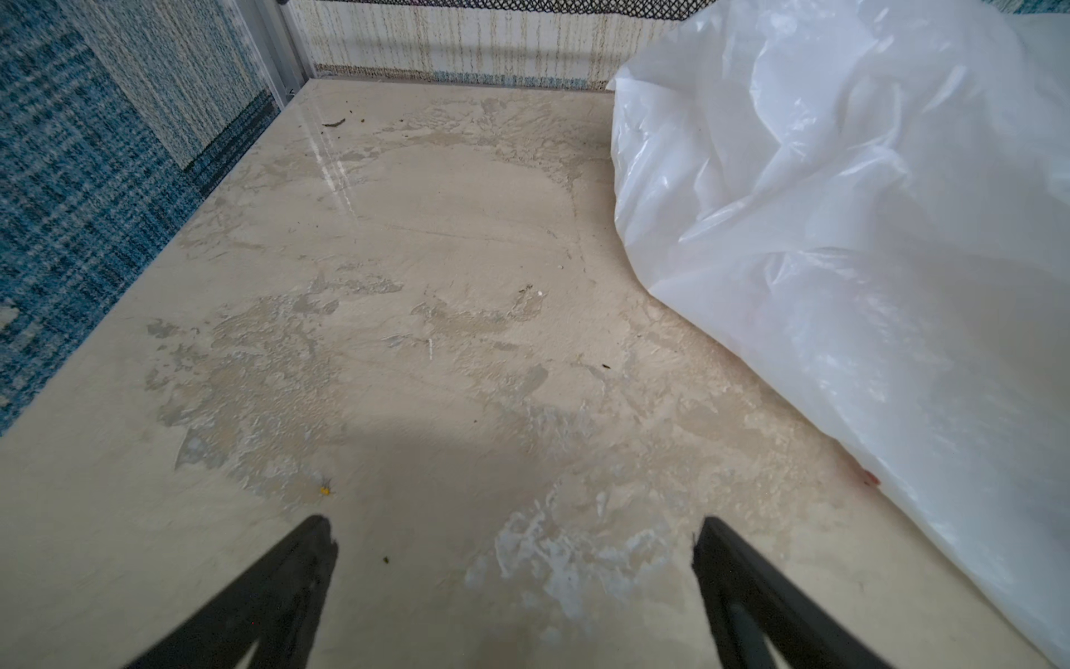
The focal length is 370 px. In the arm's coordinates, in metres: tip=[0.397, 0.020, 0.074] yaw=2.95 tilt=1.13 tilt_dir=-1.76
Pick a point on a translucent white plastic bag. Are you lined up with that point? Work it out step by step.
Translucent white plastic bag: at (839, 202)
Spot straight below the gripper: (518, 568)
Error right in the image ≈ 0.124 m
Error up in the image ≈ 0.105 m
Image right, in the arm's axes = (cos(yaw), sin(yaw)) = (cos(2.95), sin(2.95)) = (-0.982, 0.190)
Image up, in the arm's axes = (-sin(yaw), cos(yaw)) = (-0.190, -0.982)
Move = error right * image right + error up * image up = 0.124 * (-0.982, 0.190) + 0.105 * (-0.190, -0.982) = (-0.142, -0.080) m
Target = tip + move = (0.397, 0.020) + (-0.142, -0.080) = (0.255, -0.060) m
Distance to move = sqrt((-0.142)^2 + (-0.080)^2) = 0.163 m
Lined up (within 0.02 m)? 0.163 >= 0.02, so no
